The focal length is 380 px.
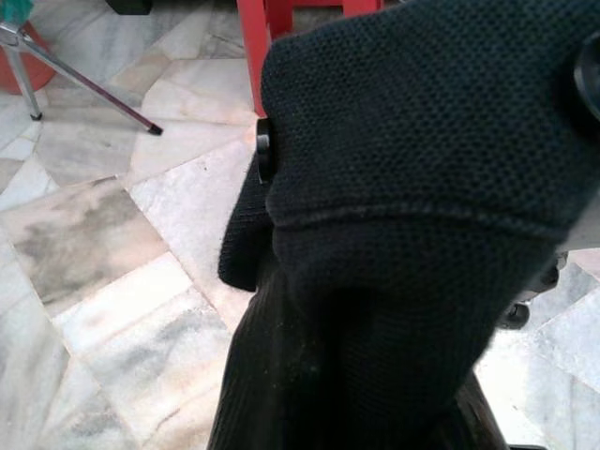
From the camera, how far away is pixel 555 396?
0.70 meters

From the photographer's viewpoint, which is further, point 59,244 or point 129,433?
point 59,244

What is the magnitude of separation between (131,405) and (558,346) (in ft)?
2.84

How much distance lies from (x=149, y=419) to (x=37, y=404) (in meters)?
0.26

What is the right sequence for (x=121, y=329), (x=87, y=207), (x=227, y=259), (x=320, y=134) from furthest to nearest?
1. (x=87, y=207)
2. (x=121, y=329)
3. (x=227, y=259)
4. (x=320, y=134)

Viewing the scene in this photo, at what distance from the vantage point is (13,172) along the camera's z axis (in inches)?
42.08

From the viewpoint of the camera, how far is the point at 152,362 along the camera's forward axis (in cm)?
80.5

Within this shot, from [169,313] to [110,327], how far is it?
0.455 feet

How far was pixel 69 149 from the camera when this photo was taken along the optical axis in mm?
1080

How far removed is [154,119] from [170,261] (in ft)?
1.48

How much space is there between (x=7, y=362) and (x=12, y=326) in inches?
3.14

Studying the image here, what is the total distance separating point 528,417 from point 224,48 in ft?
4.04

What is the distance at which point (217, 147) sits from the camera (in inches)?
40.38

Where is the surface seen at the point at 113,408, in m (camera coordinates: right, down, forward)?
(-0.391, 0.384, 0.775)

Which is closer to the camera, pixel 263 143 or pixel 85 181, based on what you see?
pixel 263 143

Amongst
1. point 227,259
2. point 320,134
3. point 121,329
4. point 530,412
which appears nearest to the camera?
point 320,134

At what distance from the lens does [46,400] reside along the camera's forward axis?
0.80m

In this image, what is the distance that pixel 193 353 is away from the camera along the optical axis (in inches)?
31.60

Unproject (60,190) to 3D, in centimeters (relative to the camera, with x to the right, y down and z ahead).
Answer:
(-66.1, -8.8, 102.3)

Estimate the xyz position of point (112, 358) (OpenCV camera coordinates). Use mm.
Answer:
(-416, 296, 818)

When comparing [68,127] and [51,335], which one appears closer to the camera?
[51,335]

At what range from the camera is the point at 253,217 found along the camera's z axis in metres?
0.09

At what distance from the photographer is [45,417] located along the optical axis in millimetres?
785
